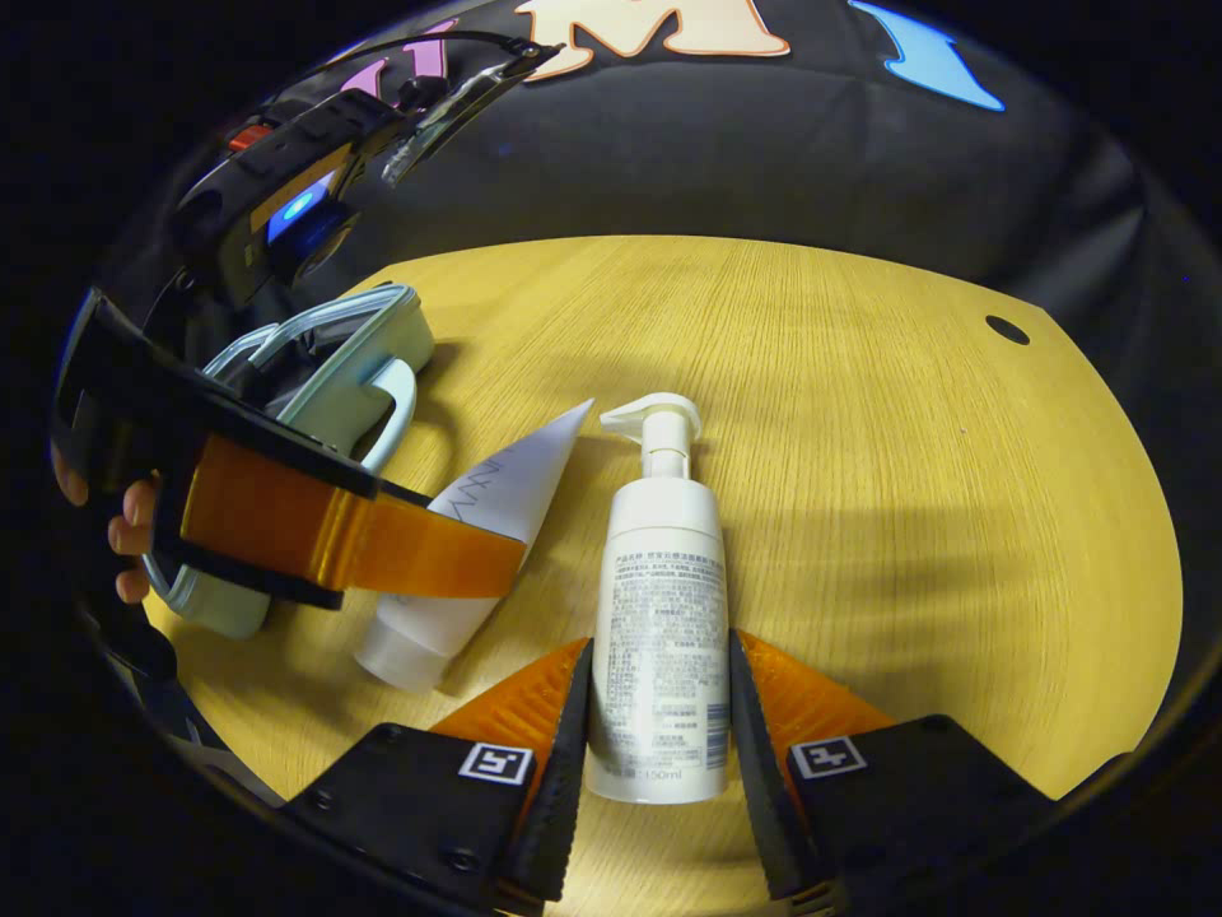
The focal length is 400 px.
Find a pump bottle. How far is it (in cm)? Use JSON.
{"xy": [658, 611], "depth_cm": 11.4}
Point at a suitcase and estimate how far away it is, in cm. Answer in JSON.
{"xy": [357, 369], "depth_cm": 18.6}
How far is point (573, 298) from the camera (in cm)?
33.8
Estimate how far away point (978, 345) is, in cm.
26.6
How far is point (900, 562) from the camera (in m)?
0.15
